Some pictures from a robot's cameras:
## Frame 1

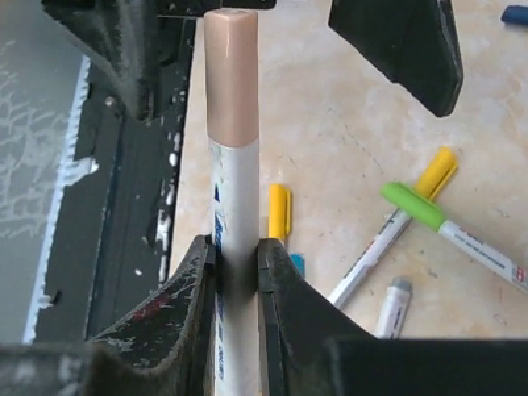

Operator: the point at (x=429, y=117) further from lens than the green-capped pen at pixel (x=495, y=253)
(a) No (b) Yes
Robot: b
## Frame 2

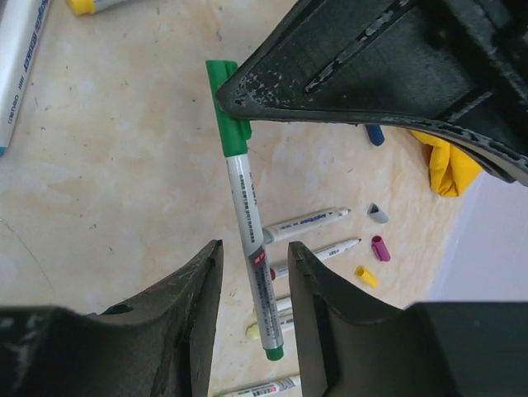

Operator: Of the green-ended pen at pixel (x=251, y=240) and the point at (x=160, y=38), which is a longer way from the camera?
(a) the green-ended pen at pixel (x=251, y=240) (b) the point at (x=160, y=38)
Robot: b
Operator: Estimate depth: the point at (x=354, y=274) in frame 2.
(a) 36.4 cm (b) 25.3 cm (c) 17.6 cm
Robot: a
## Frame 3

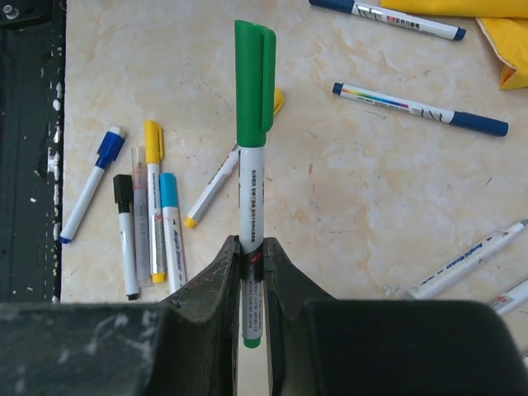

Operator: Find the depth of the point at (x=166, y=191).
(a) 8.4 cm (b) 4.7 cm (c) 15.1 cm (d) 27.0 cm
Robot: d
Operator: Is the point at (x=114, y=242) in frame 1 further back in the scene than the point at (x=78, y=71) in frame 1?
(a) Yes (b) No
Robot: b
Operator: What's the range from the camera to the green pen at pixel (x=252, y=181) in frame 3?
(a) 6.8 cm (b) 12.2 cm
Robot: b
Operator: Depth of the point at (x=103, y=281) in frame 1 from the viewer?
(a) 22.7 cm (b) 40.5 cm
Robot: b
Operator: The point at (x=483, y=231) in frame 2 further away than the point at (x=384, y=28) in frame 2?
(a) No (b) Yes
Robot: b
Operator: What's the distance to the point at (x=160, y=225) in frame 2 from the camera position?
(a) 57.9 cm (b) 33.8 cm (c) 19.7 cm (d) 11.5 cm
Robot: c
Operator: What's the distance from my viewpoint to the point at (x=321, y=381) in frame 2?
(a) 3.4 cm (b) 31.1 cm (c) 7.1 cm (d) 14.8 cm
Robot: c
